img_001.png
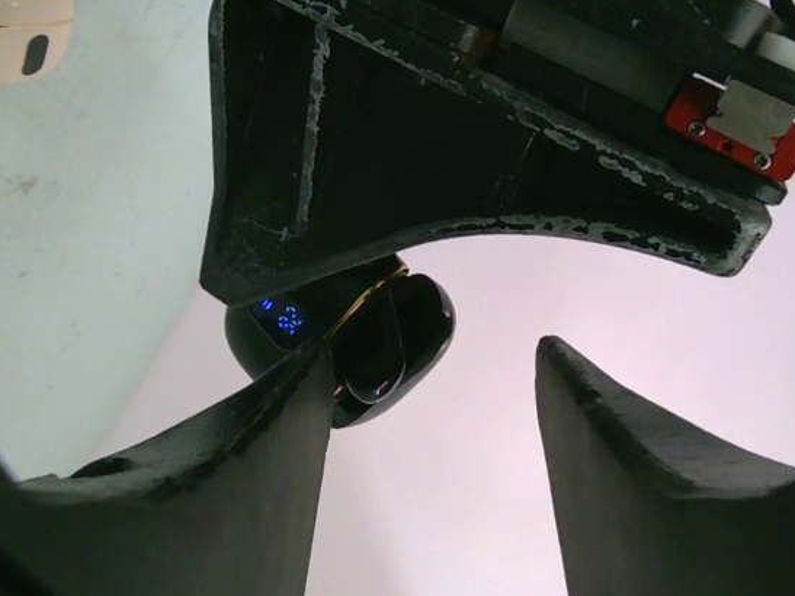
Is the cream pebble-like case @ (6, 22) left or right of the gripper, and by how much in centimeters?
Left 16.1 cm
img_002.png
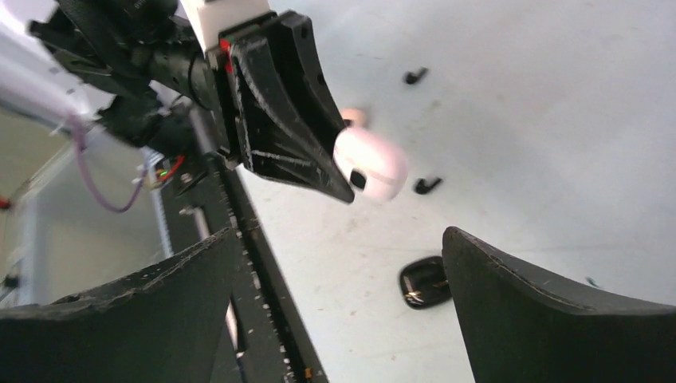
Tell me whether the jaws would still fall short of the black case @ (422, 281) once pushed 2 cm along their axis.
Yes
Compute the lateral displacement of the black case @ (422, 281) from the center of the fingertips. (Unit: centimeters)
Right 7.6 cm
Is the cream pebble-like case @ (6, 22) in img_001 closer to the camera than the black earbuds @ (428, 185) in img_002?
Yes
